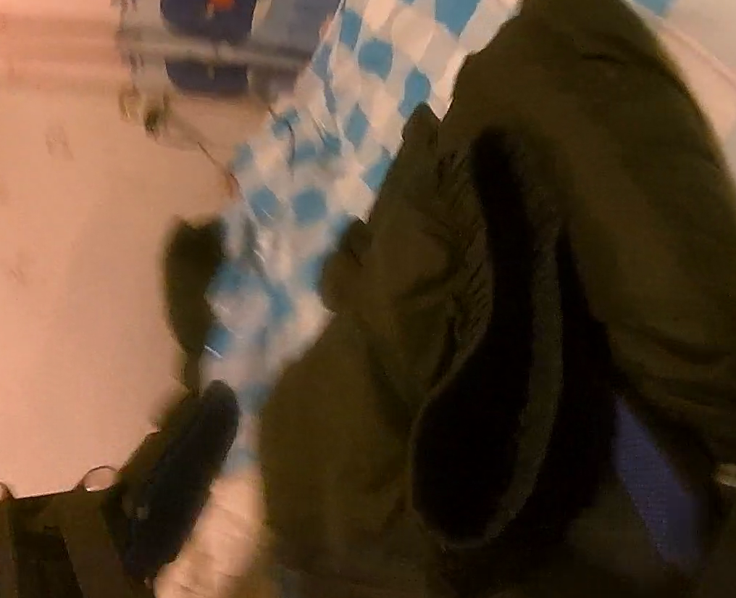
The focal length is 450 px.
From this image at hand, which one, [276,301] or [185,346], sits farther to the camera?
[185,346]

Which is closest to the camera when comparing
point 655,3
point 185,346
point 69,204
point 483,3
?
point 655,3

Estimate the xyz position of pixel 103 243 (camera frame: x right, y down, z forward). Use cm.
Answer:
(-76.3, -14.3, 111.6)

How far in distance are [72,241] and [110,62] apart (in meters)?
0.515

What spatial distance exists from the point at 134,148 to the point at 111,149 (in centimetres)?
8.4

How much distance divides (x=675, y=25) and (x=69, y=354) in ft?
3.949

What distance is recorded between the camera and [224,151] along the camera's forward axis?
1.211 m

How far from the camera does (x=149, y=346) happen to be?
1010 millimetres

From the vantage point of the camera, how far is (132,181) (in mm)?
1261

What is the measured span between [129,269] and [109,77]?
507 mm

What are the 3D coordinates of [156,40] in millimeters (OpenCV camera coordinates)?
(-481, -546, 783)

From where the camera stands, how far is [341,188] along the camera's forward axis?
602 millimetres

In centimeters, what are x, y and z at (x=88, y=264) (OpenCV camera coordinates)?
(-77.7, -7.8, 106.5)

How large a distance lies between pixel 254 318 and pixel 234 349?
0.063 m

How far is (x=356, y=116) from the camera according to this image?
21.78 inches

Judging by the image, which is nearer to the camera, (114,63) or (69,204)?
(114,63)

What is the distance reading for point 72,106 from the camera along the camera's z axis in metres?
1.018

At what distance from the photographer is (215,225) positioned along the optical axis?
90.5cm

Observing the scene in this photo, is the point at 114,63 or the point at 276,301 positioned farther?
the point at 114,63

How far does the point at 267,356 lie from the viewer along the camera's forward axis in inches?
28.22

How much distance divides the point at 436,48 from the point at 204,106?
91.6 centimetres

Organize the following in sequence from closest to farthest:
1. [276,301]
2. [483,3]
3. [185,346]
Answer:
[483,3]
[276,301]
[185,346]

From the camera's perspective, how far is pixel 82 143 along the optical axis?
1.136m
